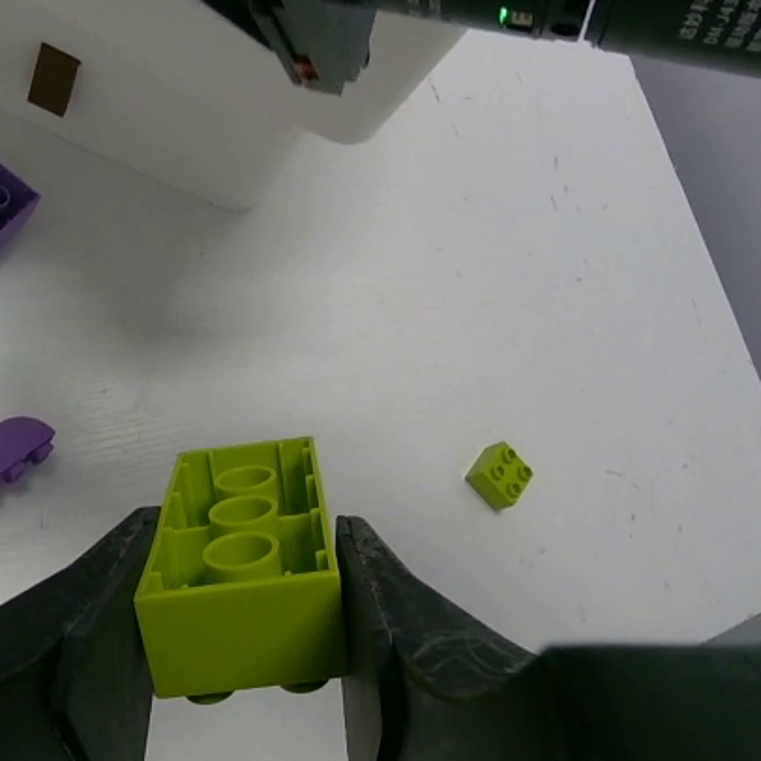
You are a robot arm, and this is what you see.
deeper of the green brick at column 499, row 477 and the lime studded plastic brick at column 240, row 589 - the green brick
